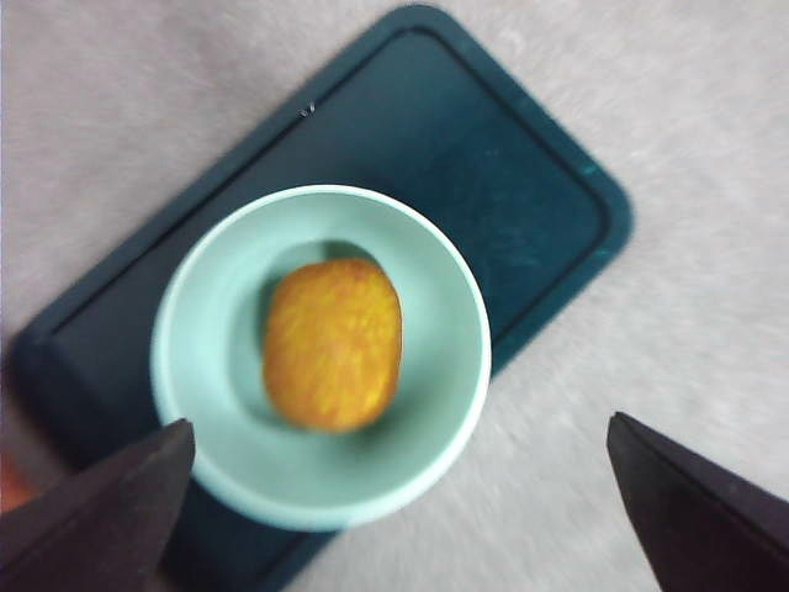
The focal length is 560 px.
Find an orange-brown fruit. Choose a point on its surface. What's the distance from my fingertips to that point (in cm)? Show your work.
Where the fingertips would meet: at (408, 431), depth ≈ 12.3 cm
Orange-brown fruit: at (334, 344), depth ≈ 21.6 cm
Forward = object depth - fingertip depth = 21.6 - 12.3 = 9.3 cm
Right of the fingertips ≈ -2.8 cm
Down from the fingertips ≈ -1.1 cm
Total distance = √(forward² + right² + down²) = √(9.3² + (-2.8)² + (-1.1)²) = 9.8 cm
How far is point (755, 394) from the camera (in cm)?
26.4
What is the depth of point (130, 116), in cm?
27.9
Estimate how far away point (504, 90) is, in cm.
27.6
